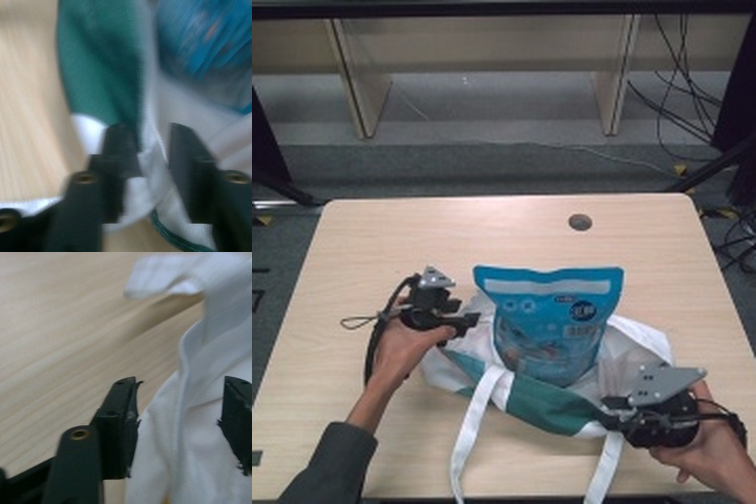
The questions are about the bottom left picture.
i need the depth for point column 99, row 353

7.4 in.

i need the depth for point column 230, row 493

4.8 in.

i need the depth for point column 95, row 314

8.2 in.

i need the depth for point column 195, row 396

6.4 in.

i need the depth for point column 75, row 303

8.5 in.

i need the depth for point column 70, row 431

2.9 in.

